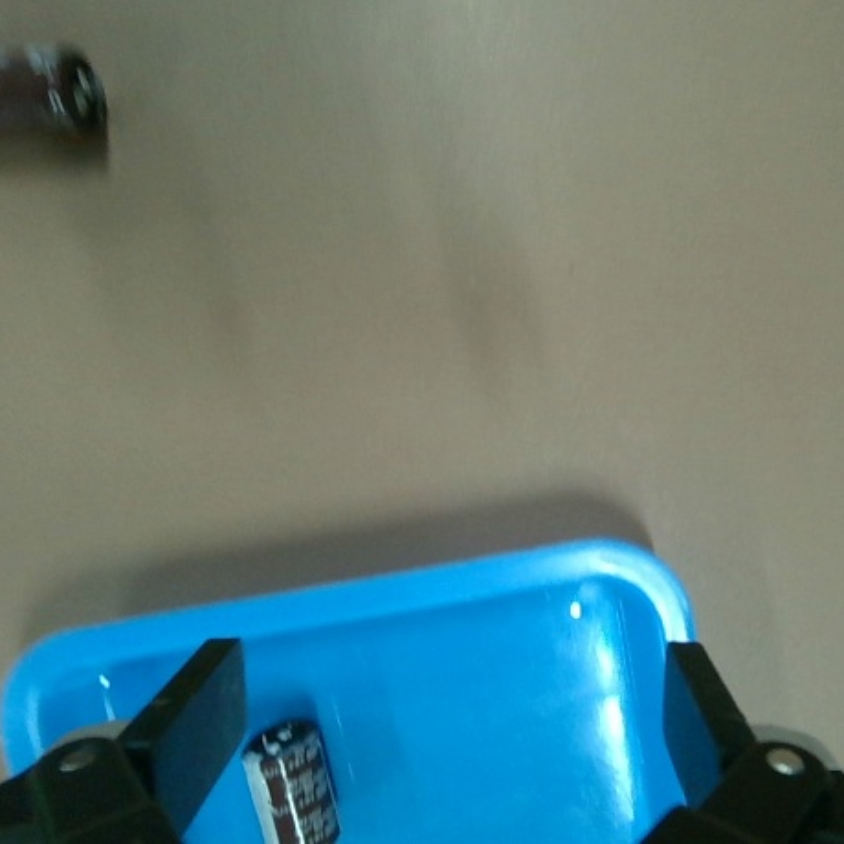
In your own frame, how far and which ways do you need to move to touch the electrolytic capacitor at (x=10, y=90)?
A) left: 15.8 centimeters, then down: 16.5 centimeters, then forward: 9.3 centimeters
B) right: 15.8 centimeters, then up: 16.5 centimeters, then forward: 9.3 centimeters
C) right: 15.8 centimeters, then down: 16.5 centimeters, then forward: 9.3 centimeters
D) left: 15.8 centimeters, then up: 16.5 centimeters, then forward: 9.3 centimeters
D)
